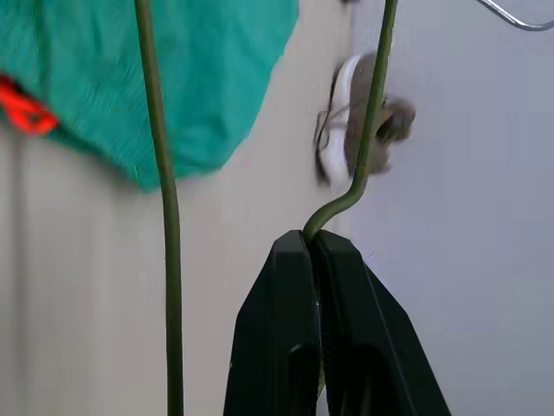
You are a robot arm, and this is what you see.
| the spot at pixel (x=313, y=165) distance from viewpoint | 58 cm |
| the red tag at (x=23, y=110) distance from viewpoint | 15 cm |
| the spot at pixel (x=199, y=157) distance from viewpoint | 24 cm |
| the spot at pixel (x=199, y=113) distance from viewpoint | 24 cm |
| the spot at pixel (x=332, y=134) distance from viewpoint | 54 cm |
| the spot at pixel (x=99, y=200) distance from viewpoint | 19 cm |
